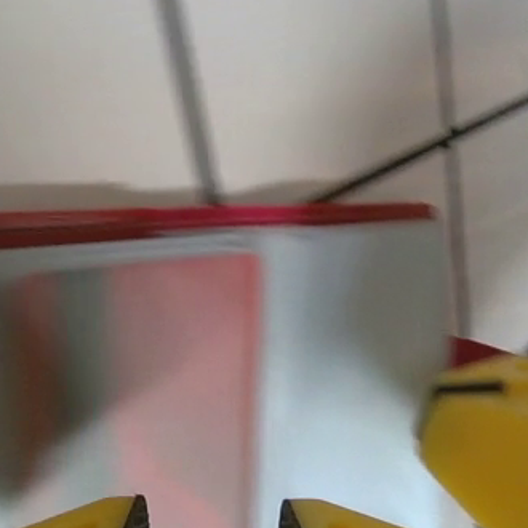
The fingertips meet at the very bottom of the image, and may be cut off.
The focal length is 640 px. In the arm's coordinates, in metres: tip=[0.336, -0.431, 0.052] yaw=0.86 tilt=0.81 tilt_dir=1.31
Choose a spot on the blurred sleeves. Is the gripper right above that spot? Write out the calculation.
Blurred sleeves: at (176, 373)
Where the gripper would land: (109, 471)
Error right in the picture ≈ 0.015 m
Error up in the picture ≈ 0.015 m
Picture right, in the arm's axes = (cos(yaw), sin(yaw)) = (cos(0.86), sin(0.86)) = (0.652, 0.758)
Picture up, in the arm's axes = (-sin(yaw), cos(yaw)) = (-0.758, 0.652)
Move = error right × picture right + error up × picture up = 0.015 × (0.652, 0.758) + 0.015 × (-0.758, 0.652) = (-0.002, 0.021) m
Goal = tip + move = (0.336, -0.431) + (-0.002, 0.021) = (0.334, -0.410) m
Length of the move = √((-0.002)² + 0.021²) = 0.021 m
Lined up (within 0.02 m)? 0.021 ≥ 0.02, so no
